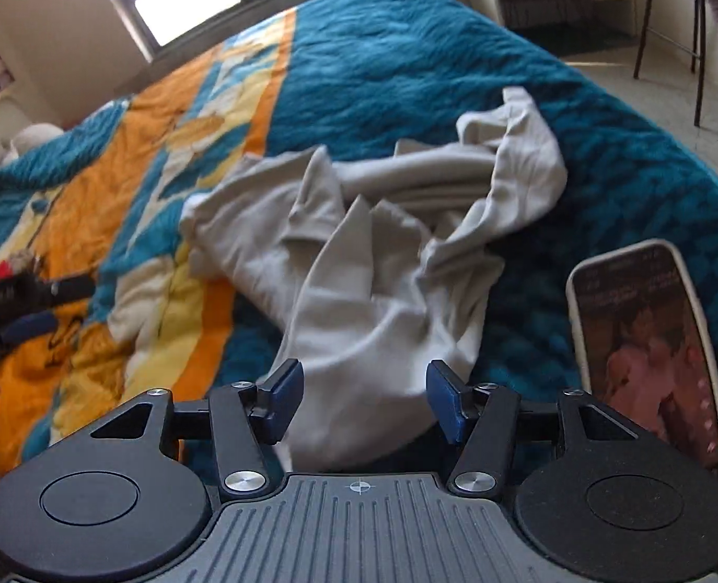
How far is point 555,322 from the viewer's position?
0.222 m

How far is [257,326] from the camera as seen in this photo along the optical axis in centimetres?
32.9

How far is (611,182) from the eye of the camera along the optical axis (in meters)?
0.242

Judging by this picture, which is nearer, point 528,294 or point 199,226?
point 528,294

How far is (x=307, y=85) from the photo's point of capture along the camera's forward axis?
0.639 meters

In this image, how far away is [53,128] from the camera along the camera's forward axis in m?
1.334

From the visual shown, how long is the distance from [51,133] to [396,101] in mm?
1783

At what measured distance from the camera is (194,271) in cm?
40.4

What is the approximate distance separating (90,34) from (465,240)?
2.610 m

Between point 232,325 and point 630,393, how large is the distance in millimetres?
319

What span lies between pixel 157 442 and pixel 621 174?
1.036ft

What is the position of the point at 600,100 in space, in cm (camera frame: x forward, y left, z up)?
(28.9, -23.2, 18.2)

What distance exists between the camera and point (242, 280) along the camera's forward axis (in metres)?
0.345

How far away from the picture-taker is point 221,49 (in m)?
1.234

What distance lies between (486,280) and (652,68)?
1.954 metres

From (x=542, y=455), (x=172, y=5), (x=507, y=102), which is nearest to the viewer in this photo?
(x=542, y=455)

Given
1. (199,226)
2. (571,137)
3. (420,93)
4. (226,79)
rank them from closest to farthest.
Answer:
(571,137) → (199,226) → (420,93) → (226,79)

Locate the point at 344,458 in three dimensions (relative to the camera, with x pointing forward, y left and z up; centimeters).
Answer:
(17.6, 0.7, -8.1)

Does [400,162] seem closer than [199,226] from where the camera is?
Yes

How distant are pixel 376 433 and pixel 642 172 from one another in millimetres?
261

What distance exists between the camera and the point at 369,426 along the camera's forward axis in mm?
179

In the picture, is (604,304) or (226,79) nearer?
(604,304)

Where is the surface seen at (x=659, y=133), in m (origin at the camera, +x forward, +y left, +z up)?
(0.250, -0.269, 0.139)
